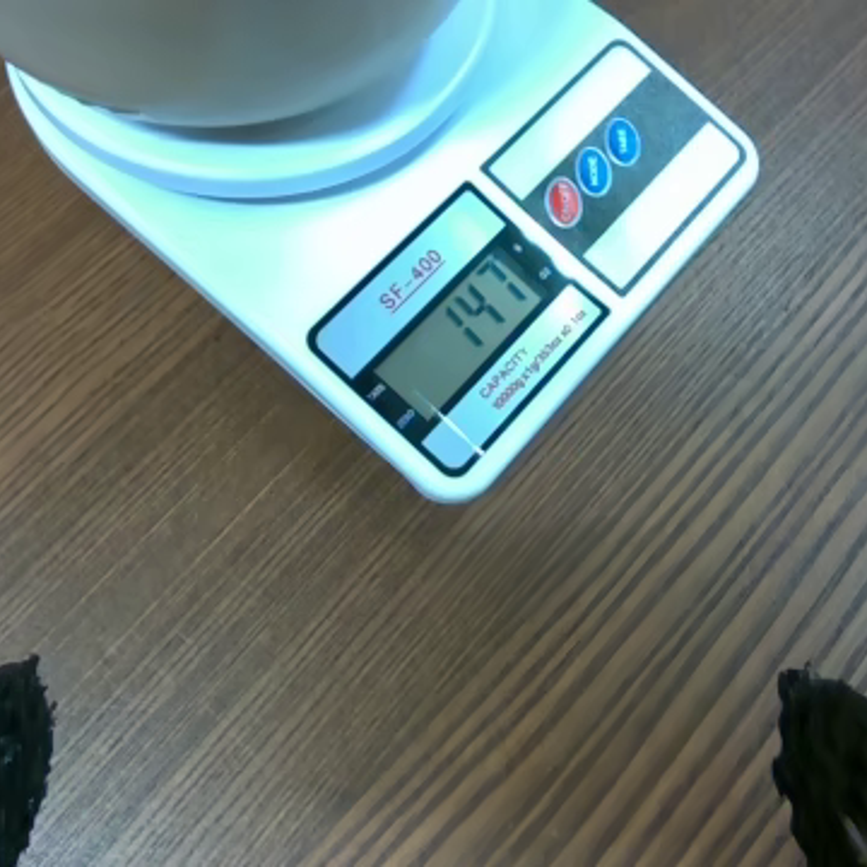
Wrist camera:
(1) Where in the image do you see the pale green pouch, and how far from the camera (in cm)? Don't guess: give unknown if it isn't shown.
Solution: unknown
(2) How far must the jaws travel forward to reach the level of the flat white square scale at x=453, y=338? Roughly is fine. Don't guess: give unknown if it isn't shown.
Solution: 13 cm.
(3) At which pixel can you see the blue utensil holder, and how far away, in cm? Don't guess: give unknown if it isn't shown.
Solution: unknown
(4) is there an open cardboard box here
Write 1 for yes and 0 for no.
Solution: 0
